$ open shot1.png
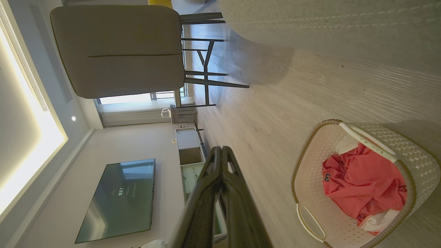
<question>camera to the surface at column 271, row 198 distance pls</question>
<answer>It's 0.95 m away.</answer>
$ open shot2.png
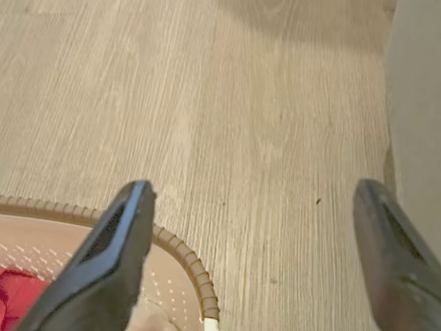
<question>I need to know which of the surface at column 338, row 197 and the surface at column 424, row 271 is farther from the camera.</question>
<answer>The surface at column 338, row 197 is farther.</answer>
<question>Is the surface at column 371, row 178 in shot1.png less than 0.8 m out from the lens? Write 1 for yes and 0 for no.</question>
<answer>1</answer>
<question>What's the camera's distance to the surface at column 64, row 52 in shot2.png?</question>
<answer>Around 0.63 m.</answer>
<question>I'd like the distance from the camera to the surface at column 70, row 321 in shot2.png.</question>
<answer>0.08 m from the camera.</answer>
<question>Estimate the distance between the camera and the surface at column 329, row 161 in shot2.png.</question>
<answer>Around 0.51 m.</answer>
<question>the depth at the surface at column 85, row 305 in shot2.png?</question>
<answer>About 0.08 m.</answer>
